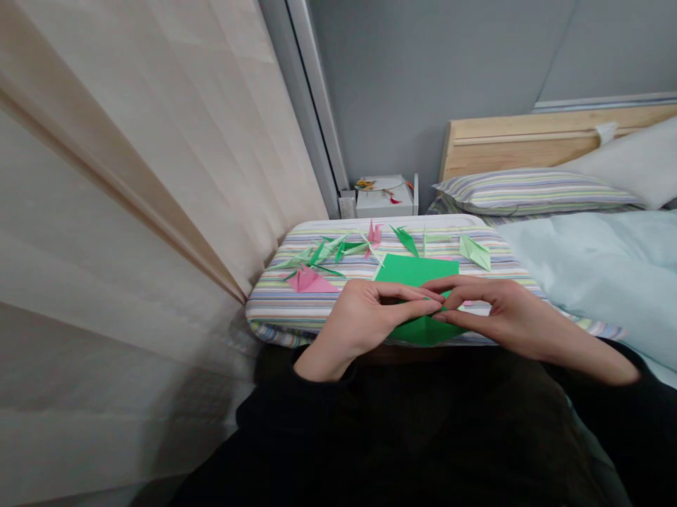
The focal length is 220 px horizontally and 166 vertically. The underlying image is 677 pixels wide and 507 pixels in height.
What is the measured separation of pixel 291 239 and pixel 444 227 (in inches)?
14.81

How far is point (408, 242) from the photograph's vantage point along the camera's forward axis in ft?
1.511

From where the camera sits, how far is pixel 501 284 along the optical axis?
0.557 feet

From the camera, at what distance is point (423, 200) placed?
60.60 inches

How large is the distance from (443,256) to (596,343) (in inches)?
11.80

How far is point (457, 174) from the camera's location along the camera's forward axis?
112.3 cm

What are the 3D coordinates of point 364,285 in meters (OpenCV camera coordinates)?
(0.025, 0.040, 0.210)

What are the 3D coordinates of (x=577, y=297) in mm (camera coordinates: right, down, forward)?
(507, 127, 397)

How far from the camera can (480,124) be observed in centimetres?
95.6

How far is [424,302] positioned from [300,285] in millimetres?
244

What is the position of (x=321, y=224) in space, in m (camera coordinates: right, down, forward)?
(-0.043, -0.106, 0.625)

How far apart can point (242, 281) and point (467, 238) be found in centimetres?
45.4

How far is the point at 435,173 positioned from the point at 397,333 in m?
1.355

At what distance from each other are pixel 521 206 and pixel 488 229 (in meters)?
0.469

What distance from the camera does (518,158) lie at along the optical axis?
101.3 centimetres

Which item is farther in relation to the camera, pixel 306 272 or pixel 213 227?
pixel 306 272

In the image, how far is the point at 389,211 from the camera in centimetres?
88.2

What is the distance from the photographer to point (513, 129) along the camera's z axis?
0.944 m

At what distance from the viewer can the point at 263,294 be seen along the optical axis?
0.423 m
